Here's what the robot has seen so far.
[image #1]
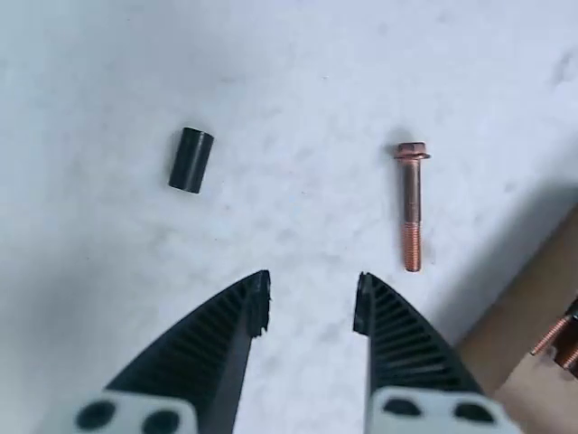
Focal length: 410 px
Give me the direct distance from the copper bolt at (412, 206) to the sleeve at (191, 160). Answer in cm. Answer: 12.2
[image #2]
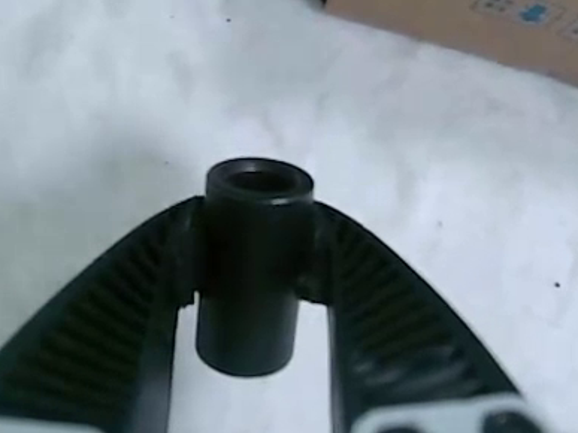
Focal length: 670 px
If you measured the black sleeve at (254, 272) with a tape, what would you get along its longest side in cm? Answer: 4.1
